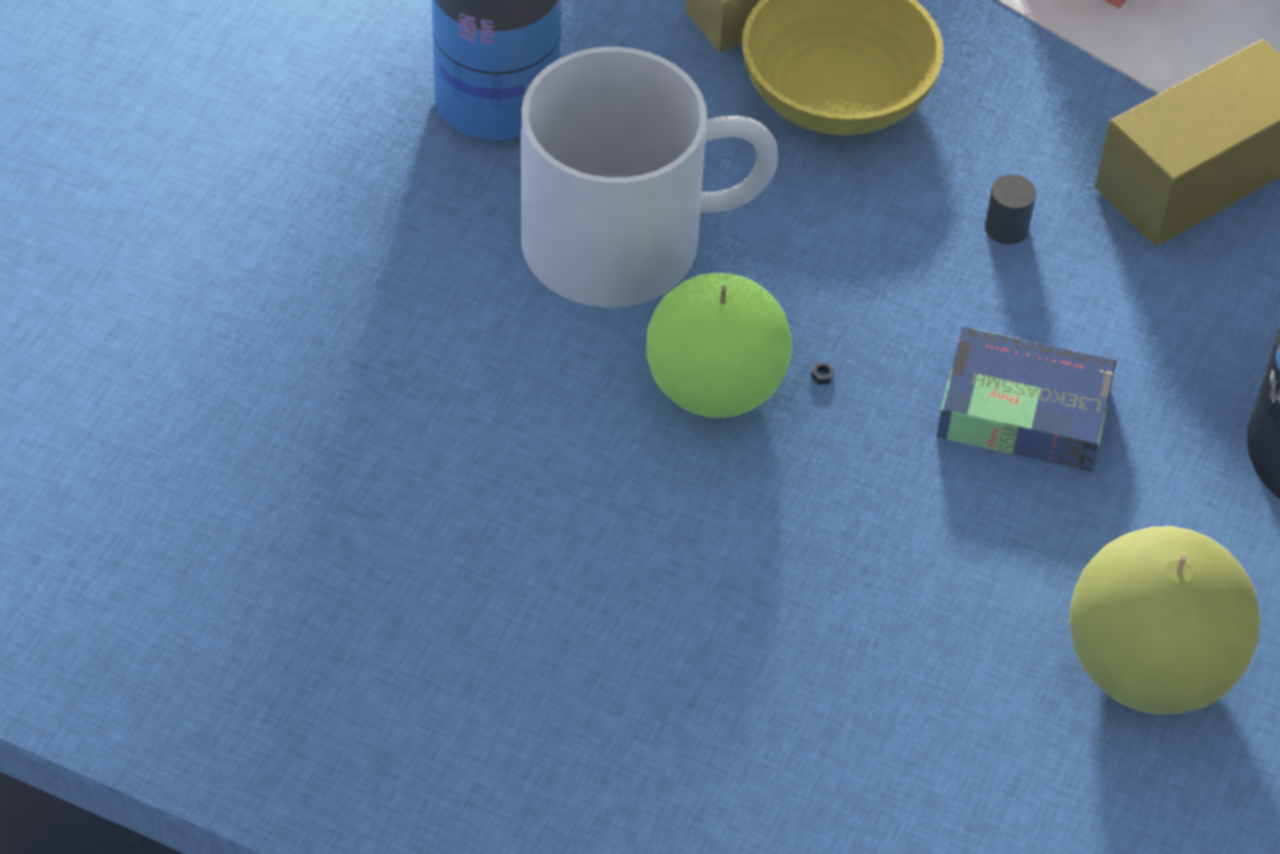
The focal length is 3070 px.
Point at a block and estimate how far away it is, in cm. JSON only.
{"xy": [1196, 145], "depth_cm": 147.2}
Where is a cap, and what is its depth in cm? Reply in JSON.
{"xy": [1010, 209], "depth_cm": 147.7}
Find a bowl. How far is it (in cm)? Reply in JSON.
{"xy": [842, 61], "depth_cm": 156.3}
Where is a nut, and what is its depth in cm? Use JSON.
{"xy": [822, 368], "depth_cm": 144.4}
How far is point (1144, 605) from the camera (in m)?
1.286
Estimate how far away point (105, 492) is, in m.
1.389
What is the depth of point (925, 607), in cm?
136.6
